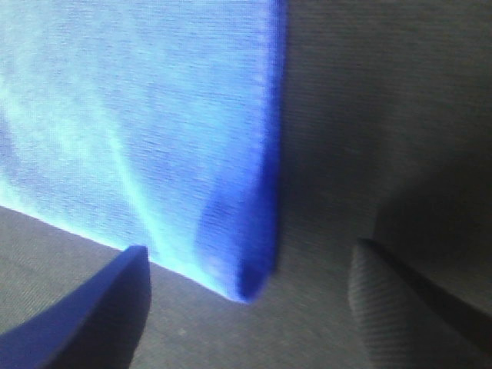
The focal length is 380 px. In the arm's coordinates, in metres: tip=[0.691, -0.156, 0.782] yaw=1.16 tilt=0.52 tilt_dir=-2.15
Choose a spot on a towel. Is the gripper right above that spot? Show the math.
Towel: at (141, 105)
Going straight down, the gripper lands at: (280, 237)
Offset right in the picture ≈ -0.059 m
Offset up in the picture ≈ 0.045 m
Picture right, in the arm's axes = (cos(yaw), sin(yaw)) = (cos(1.16), sin(1.16)) = (0.399, 0.917)
Picture up, in the arm's axes = (-sin(yaw), cos(yaw)) = (-0.917, 0.399)
Move = offset right × picture right + offset up × picture up = -0.059 × (0.399, 0.917) + 0.045 × (-0.917, 0.399) = (-0.065, -0.036) m
Goal = tip + move = (0.691, -0.156) + (-0.065, -0.036) = (0.626, -0.192) m
Distance to move = √((-0.065)² + (-0.036)²) = 0.074 m
Lined up (within 0.02 m)? 0.074 ≥ 0.02, so no
